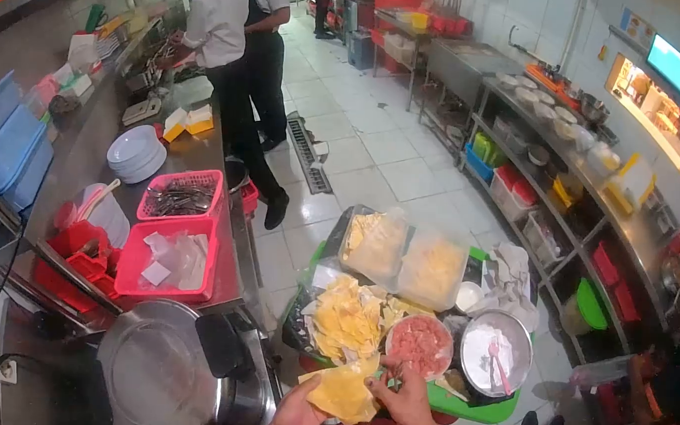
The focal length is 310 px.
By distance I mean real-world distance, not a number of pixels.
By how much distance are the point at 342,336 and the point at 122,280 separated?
0.618m

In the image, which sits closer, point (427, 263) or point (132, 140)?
point (427, 263)

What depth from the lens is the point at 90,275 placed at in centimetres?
57.9

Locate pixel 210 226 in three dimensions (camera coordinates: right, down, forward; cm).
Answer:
(-35.3, 3.2, 78.7)

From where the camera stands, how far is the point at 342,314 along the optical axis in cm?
70.5

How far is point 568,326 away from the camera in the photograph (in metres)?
1.303

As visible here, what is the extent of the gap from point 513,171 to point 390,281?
60.93 inches

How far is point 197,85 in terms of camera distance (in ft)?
5.507

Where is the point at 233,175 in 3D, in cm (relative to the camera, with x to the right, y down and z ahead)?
(-58.9, -21.7, 163.9)

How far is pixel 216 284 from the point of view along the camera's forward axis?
78.1cm

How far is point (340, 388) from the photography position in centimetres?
40.3

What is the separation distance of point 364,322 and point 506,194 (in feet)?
5.219

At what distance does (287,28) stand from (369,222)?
603.1 cm

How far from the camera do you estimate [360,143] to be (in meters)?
2.648

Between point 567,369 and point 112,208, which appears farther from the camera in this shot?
point 567,369

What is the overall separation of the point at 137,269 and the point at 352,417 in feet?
2.421

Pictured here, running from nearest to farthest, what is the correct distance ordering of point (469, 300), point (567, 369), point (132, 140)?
point (469, 300), point (132, 140), point (567, 369)

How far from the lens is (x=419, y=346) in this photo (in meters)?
0.679

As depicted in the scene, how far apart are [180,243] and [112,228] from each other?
0.252 m

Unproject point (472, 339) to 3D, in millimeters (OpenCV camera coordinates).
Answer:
(370, 331, 725)

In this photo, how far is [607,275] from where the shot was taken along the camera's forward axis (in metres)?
1.102

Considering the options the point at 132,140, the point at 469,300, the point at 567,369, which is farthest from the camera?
the point at 567,369
